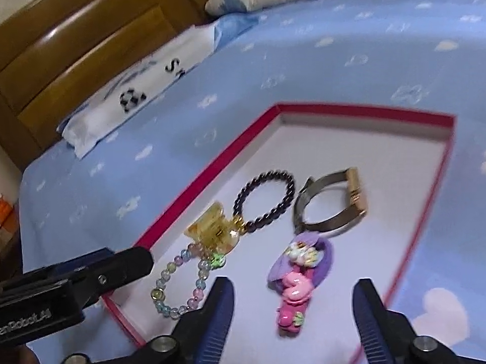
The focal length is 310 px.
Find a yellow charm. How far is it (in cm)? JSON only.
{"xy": [214, 231], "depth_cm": 24.9}
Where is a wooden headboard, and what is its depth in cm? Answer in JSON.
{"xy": [128, 1], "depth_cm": 90.2}
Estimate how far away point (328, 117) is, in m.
0.329
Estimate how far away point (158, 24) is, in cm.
101.7
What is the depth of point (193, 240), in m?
0.279
